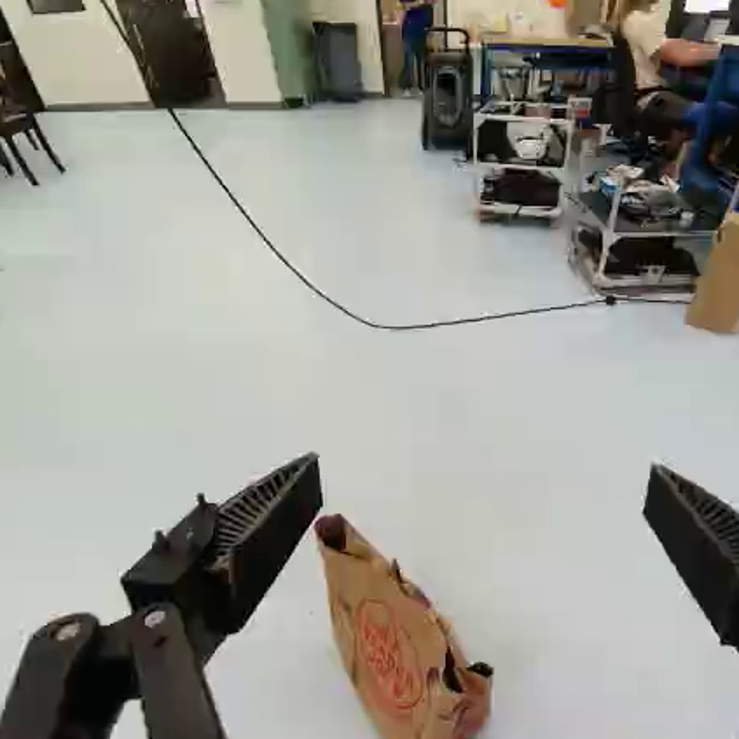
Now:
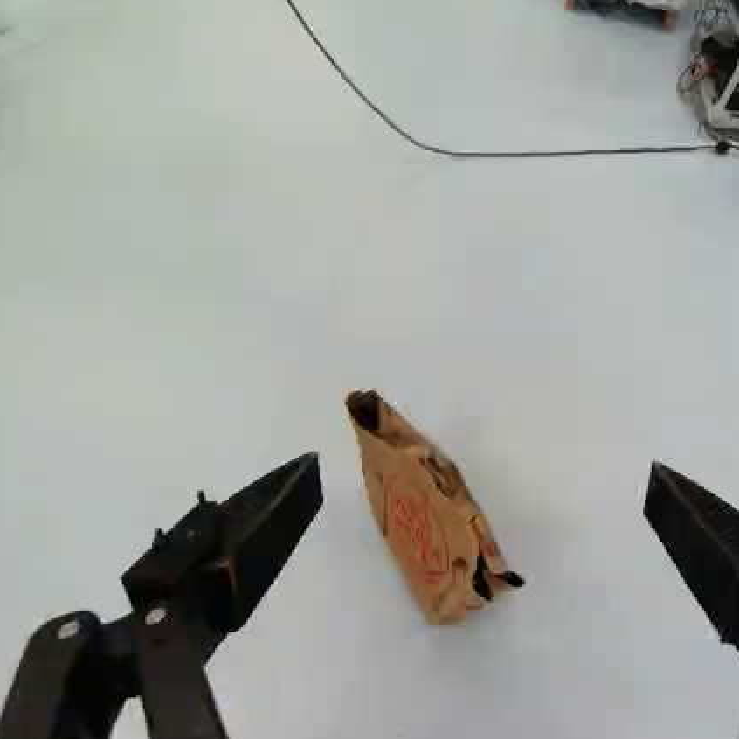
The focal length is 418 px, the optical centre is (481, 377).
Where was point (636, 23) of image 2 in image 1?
[528, 228]
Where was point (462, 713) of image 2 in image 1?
out of view
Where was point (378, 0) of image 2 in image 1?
[331, 230]
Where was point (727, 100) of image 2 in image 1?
[603, 269]
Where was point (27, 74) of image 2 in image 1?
[19, 299]
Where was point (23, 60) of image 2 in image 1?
[17, 289]
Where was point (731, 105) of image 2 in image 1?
[608, 272]
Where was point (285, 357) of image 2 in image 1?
hidden
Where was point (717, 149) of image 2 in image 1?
[606, 301]
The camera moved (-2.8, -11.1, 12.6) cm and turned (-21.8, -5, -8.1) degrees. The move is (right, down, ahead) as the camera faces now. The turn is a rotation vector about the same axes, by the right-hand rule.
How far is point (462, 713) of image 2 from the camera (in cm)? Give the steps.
Match in image 1: out of view, so can't triangulate
Depth by eye ~ 71.9 cm
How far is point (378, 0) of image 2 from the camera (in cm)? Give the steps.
Match in image 1: (331, 230)
Lens distortion: small
Corrected for the turn = (331, 230) rotated by (21.8, 5, 8.1) degrees = (378, -4)
Shift in y = -4 - 0 = -4 px, too small to triangulate
Depth by eye ~ 178.3 cm
